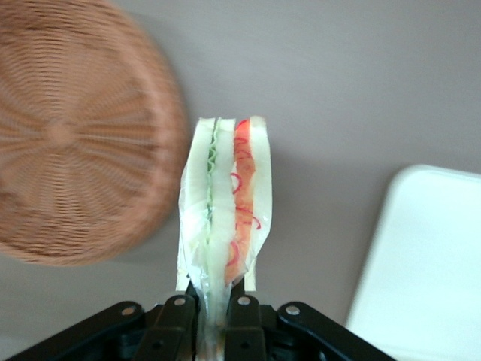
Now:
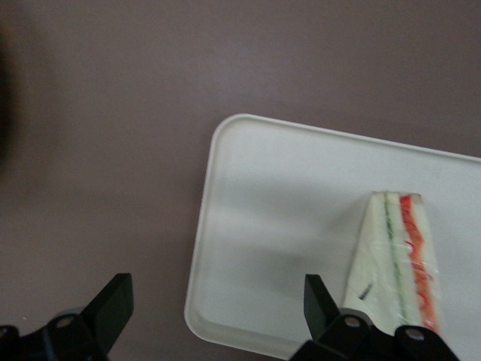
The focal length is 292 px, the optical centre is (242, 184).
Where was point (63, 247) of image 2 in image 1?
hidden
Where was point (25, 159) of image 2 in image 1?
hidden
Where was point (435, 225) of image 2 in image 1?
out of view
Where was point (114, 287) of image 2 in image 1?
on the gripper
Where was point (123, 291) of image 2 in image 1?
on the gripper
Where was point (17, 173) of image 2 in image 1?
hidden
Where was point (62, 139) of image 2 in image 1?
hidden
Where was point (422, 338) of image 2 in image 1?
on the gripper
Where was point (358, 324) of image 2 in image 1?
on the gripper
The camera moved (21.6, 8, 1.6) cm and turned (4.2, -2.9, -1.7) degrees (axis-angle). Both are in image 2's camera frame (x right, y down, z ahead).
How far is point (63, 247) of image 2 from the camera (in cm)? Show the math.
Match in image 1: hidden, so can't triangulate
Depth by eye ≈ 35.7 cm
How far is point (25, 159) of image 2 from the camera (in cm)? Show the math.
Match in image 1: hidden, so can't triangulate
Depth by eye ≈ 34.1 cm
